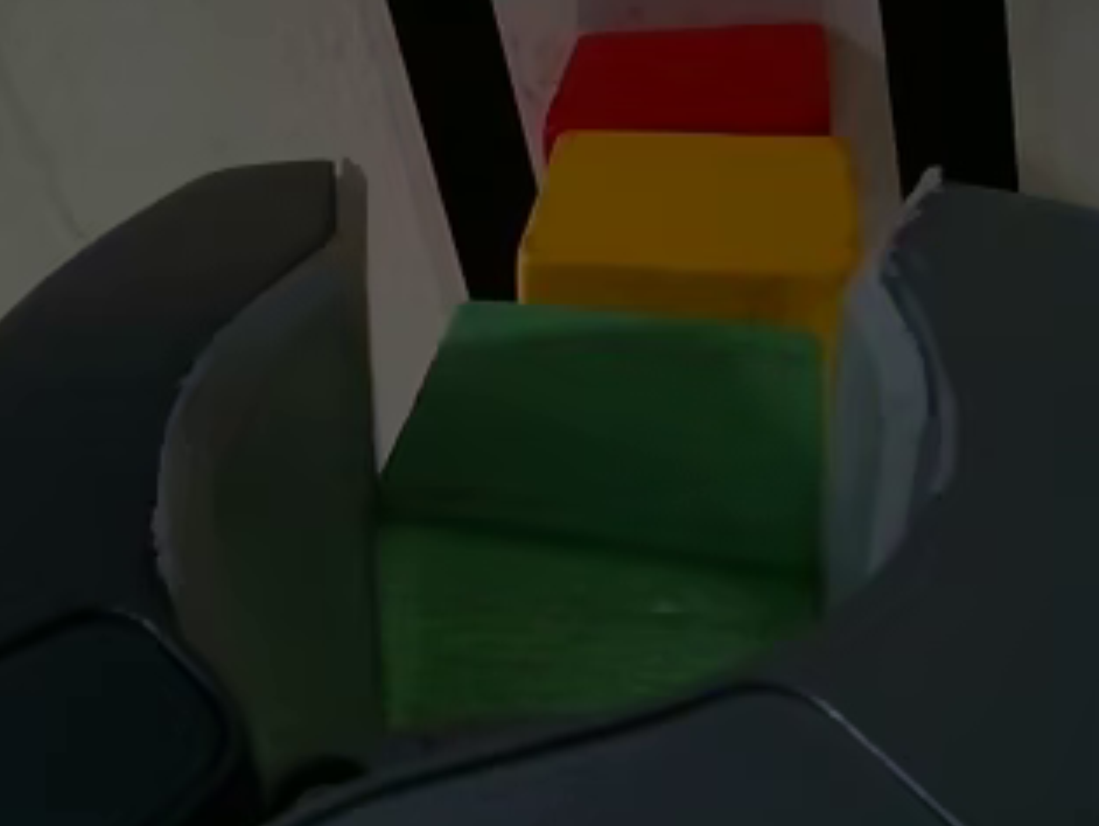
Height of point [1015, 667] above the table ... 17.3 centimeters
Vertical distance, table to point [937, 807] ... 18.1 centimeters
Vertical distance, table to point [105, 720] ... 18.1 centimeters
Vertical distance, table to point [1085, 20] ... 0.0 centimeters
